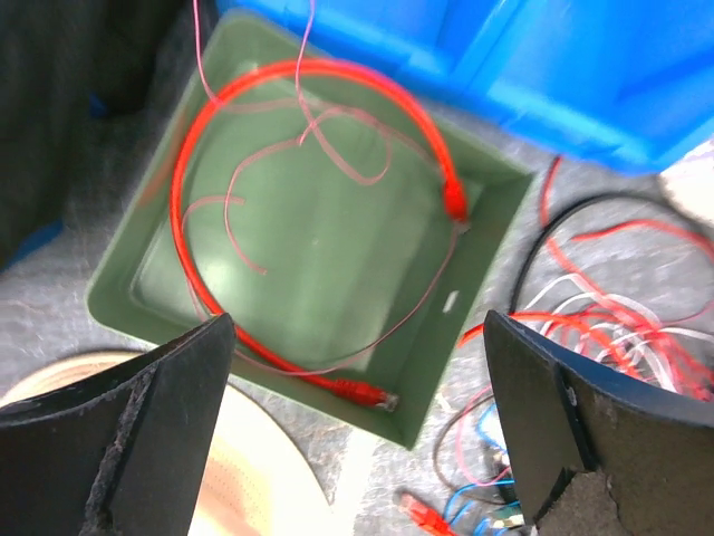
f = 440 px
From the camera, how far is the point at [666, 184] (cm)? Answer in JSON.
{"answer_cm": 34.4}
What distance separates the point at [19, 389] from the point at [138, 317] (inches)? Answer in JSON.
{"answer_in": 3.3}
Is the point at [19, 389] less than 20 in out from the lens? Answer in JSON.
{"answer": true}
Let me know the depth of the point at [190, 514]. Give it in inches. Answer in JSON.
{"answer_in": 4.4}
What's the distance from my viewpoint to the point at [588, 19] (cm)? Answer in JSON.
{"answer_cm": 33.5}
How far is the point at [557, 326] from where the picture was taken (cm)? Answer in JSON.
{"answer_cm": 34.3}
